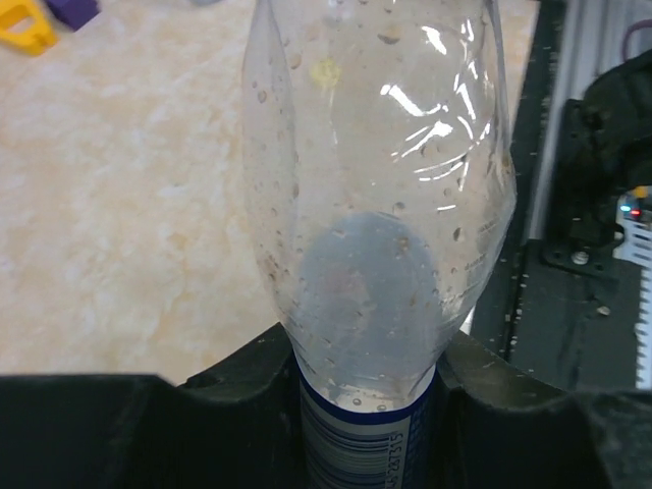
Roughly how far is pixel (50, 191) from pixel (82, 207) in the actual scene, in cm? 3.6cm
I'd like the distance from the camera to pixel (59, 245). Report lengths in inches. 16.4in
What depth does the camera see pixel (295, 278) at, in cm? 8.2cm
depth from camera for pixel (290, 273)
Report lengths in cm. 8.2cm
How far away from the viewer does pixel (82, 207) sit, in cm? 42.9cm
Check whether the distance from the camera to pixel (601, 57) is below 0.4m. no
